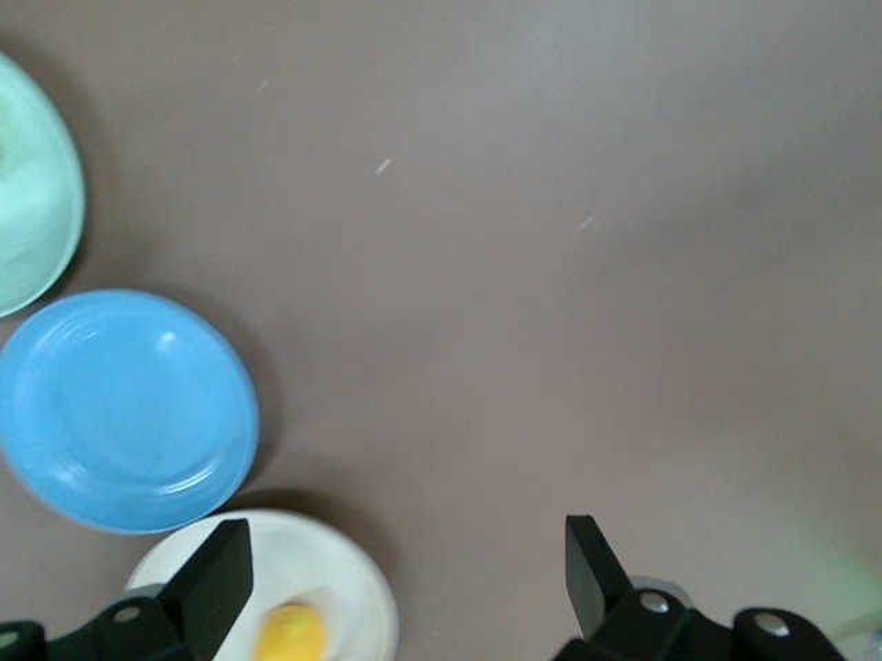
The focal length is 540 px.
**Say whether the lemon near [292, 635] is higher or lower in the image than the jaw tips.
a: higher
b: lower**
b

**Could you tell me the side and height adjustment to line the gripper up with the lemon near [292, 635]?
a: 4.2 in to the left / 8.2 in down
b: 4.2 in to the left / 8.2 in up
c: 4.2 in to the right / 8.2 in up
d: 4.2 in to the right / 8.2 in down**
a

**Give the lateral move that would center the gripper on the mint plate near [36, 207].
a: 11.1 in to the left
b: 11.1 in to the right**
a

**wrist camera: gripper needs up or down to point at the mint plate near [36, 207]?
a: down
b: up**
b

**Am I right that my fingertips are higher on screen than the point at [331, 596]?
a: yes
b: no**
a

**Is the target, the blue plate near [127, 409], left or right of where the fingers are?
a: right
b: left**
b

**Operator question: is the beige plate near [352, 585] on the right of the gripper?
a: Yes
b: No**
b

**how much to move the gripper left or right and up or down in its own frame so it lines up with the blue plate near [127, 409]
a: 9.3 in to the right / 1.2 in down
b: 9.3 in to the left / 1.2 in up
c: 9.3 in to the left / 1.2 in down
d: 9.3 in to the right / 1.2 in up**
c

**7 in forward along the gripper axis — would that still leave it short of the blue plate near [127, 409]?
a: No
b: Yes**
b

